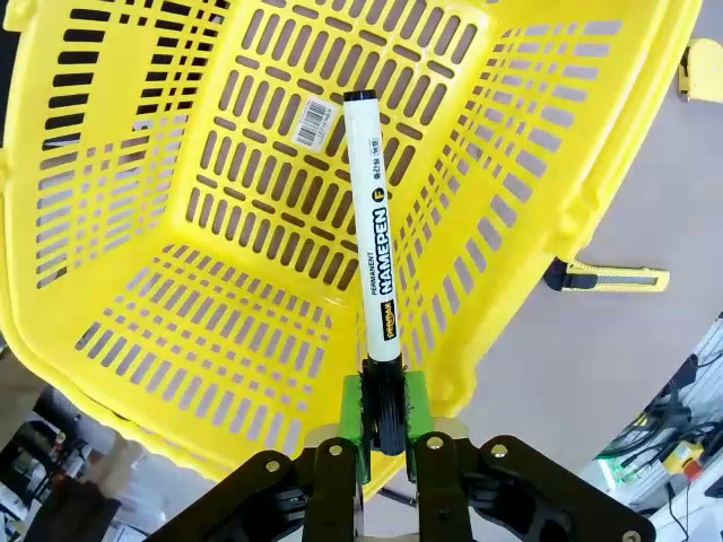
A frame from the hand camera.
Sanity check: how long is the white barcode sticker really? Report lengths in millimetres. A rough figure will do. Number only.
39
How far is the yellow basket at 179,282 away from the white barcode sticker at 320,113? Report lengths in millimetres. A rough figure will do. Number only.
175
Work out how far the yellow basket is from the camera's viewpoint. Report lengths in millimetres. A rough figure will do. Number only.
310
